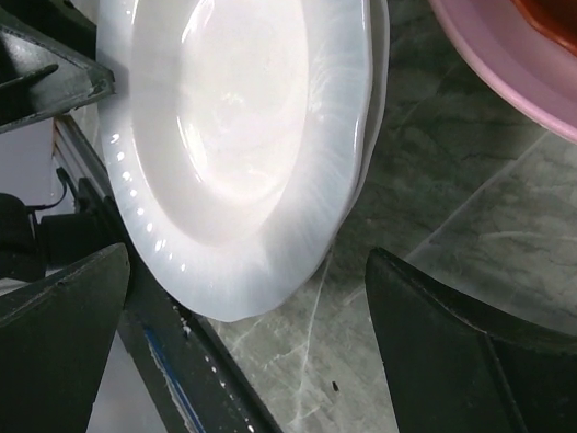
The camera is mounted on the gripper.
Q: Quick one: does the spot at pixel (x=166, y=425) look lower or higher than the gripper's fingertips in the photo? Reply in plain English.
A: The spot at pixel (x=166, y=425) is lower in the photo.
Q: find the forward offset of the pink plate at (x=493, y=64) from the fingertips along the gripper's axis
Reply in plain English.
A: About 2.2 cm, forward only.
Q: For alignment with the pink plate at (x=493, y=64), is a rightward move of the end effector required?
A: yes
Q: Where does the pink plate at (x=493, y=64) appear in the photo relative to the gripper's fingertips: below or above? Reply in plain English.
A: The pink plate at (x=493, y=64) appears above the gripper's fingertips in the photo.
